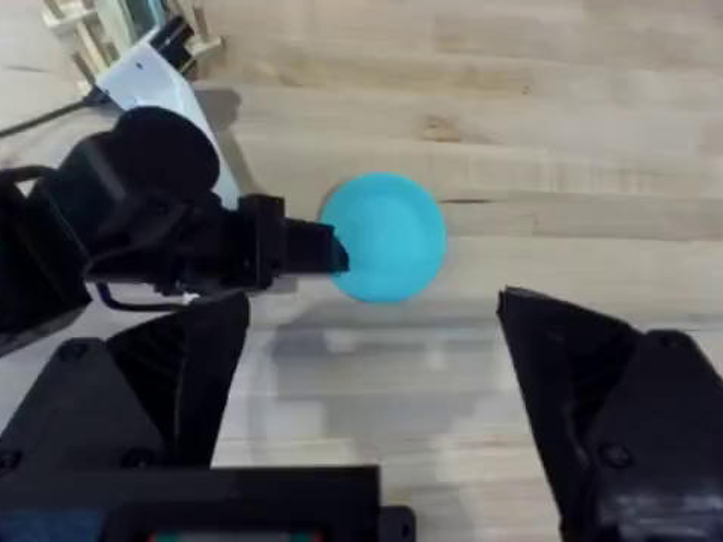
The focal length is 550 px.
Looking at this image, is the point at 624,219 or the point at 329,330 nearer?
the point at 329,330

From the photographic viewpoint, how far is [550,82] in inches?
21.71

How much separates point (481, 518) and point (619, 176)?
35.8cm

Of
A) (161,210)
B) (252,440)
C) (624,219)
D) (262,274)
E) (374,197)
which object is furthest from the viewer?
(624,219)

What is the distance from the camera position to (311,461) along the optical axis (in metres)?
0.480

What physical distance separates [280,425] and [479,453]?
0.595 feet

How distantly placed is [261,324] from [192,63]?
0.715 feet

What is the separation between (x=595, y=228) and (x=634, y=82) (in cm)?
16.5

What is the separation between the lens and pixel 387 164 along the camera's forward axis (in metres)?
0.516

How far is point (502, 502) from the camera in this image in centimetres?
50.0

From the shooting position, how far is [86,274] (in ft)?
1.027

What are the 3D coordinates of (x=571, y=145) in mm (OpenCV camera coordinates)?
(211, -126, 548)

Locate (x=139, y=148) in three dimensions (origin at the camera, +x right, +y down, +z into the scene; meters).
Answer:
(-0.111, -0.062, 0.277)

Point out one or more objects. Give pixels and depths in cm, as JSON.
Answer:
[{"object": "dish rack", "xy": [107, 27], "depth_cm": 47.7}, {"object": "plate", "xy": [390, 238], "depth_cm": 50.4}]

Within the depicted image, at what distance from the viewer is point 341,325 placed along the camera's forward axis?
494 millimetres

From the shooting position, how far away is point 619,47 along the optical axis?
1.865 ft

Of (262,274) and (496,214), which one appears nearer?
(262,274)

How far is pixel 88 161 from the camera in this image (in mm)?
270
